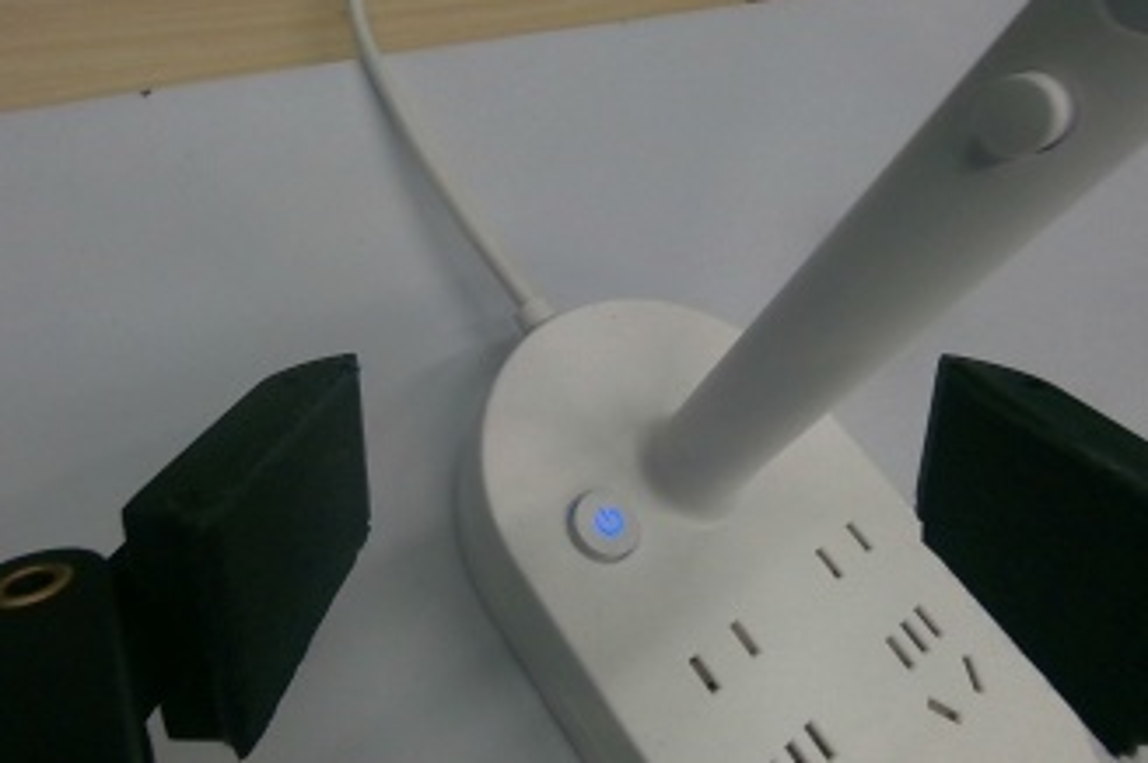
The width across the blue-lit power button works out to 1.5 centimetres.
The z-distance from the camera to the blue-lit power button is 16.3 centimetres.
